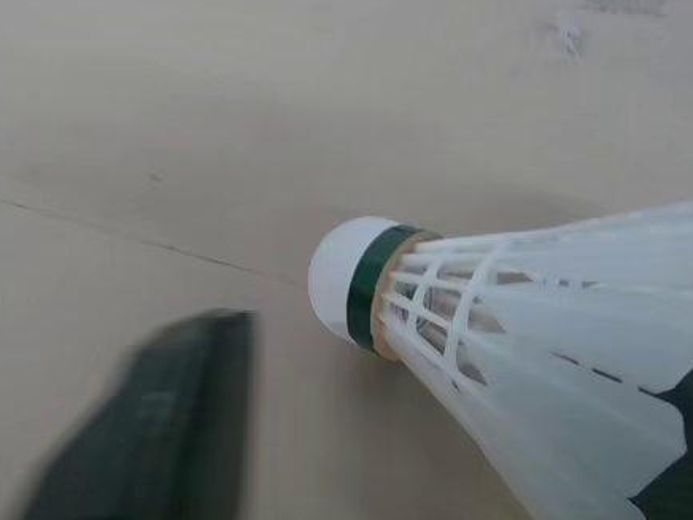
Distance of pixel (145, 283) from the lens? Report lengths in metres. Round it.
0.13 meters
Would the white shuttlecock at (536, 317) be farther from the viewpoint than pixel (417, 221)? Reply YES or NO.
NO
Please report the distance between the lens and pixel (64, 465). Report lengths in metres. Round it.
0.06 meters
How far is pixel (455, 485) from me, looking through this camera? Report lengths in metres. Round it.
0.10 meters
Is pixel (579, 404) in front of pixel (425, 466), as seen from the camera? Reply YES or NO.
YES
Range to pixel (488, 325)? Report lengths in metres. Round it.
0.09 meters
